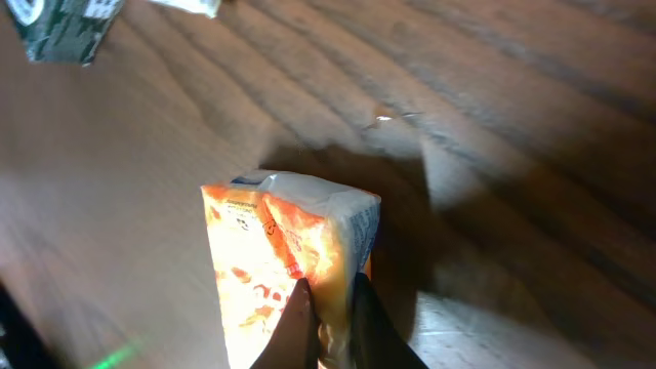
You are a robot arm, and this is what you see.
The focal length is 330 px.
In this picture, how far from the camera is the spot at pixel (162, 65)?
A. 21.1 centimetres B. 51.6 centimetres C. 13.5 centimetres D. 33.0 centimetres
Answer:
C. 13.5 centimetres
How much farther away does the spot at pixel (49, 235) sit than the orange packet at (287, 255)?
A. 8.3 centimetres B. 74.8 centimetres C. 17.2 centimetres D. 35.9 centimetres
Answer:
C. 17.2 centimetres
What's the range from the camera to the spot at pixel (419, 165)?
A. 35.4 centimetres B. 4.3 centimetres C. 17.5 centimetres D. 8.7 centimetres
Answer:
D. 8.7 centimetres
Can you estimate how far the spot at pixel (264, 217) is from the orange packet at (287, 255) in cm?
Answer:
1.3 centimetres
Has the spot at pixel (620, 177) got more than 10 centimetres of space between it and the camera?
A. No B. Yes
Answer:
A. No
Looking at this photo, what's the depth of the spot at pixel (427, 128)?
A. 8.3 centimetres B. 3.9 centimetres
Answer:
A. 8.3 centimetres
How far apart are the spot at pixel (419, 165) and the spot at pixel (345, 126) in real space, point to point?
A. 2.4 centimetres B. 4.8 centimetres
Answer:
A. 2.4 centimetres
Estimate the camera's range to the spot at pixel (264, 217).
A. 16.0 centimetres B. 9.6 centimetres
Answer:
B. 9.6 centimetres
